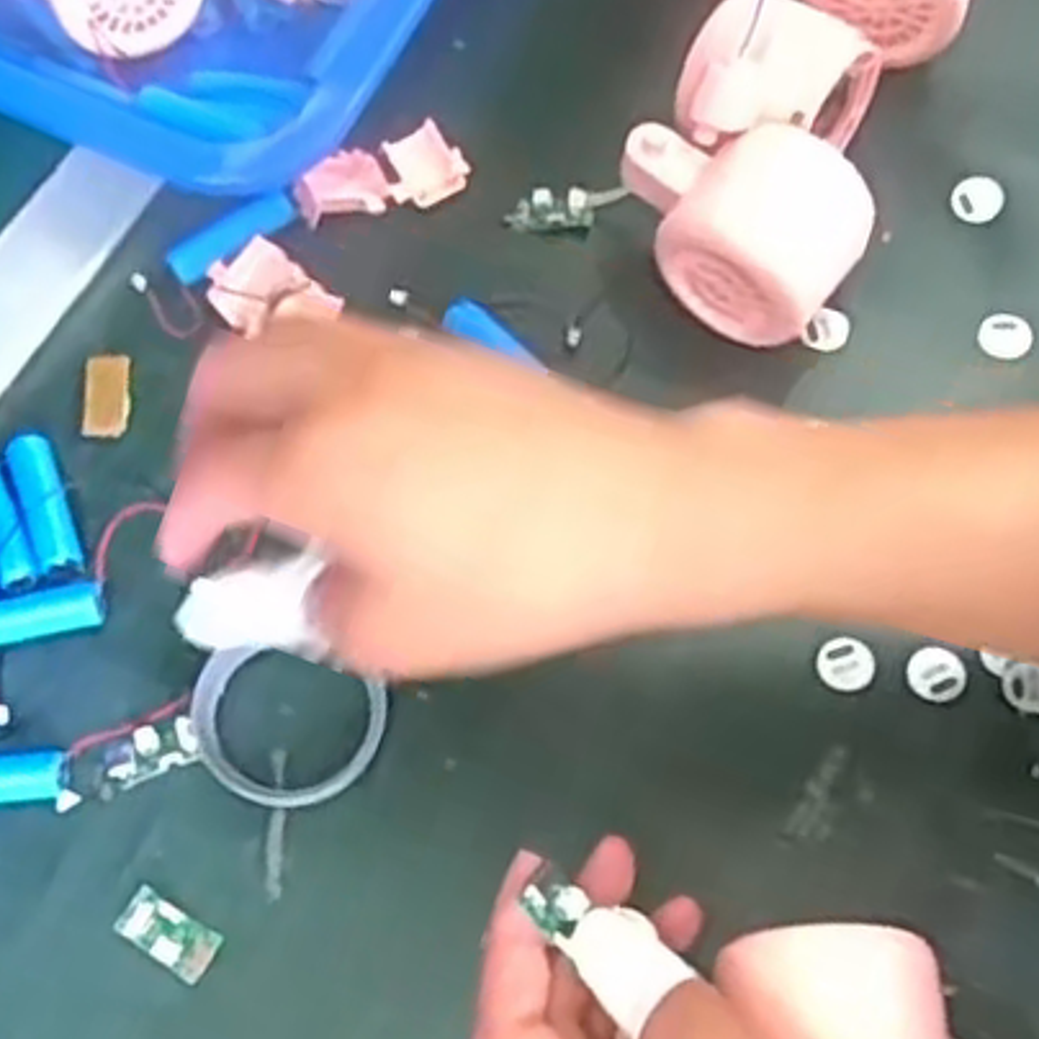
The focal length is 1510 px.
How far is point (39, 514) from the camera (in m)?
0.489
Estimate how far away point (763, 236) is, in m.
0.482
